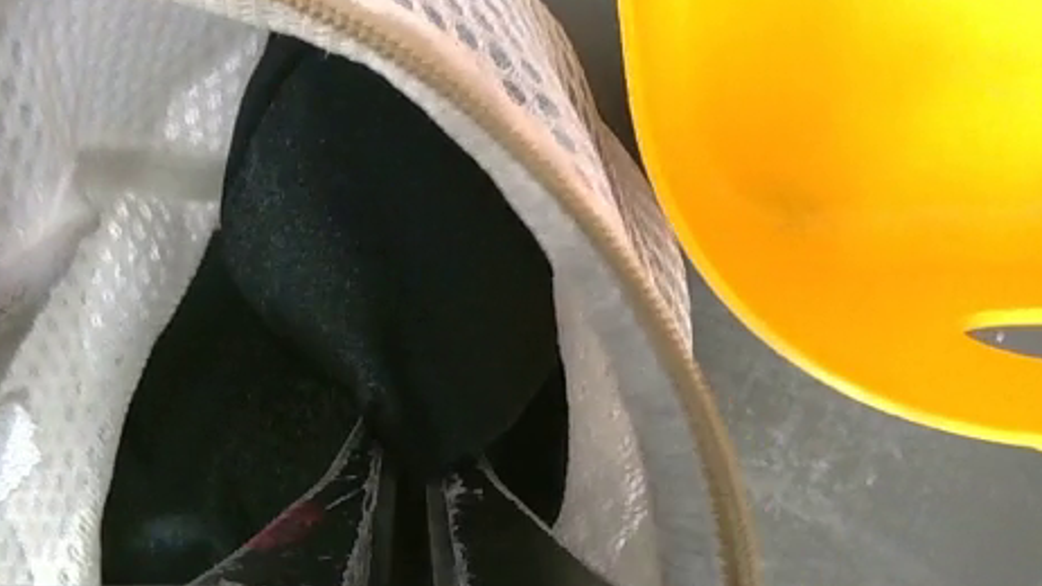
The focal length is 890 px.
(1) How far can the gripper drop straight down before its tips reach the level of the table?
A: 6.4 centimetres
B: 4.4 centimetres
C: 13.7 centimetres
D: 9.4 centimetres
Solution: D
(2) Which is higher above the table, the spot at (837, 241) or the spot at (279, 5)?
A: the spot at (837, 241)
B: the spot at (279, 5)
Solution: B
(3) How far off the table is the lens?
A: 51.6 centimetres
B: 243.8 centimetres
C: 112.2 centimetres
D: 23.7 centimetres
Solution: D
